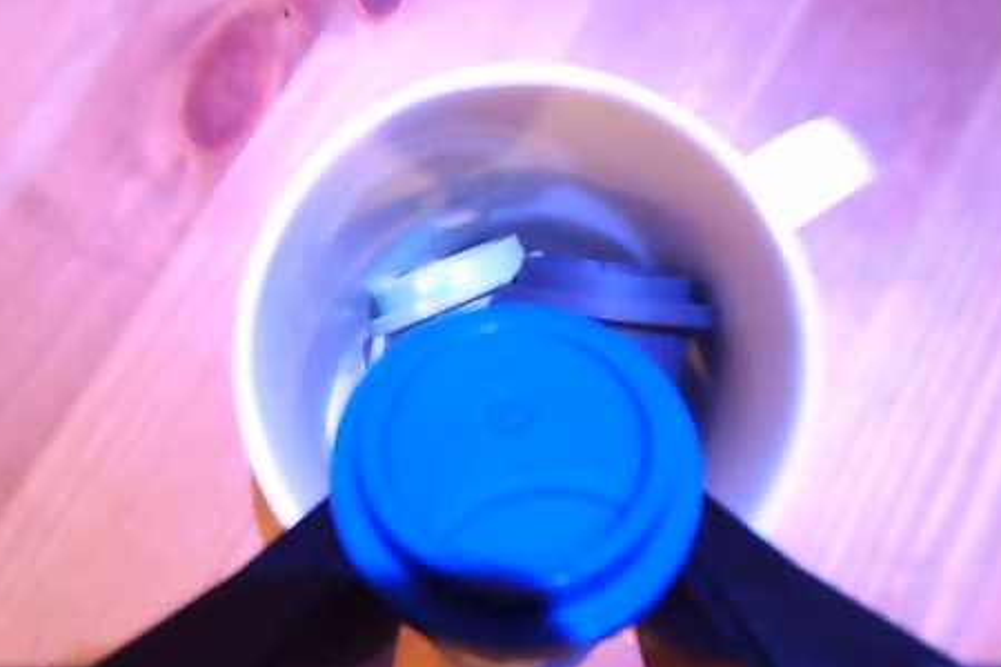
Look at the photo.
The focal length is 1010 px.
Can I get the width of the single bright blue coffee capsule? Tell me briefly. roughly 3.1 centimeters
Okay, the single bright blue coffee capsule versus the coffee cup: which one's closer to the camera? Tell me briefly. That would be the single bright blue coffee capsule.
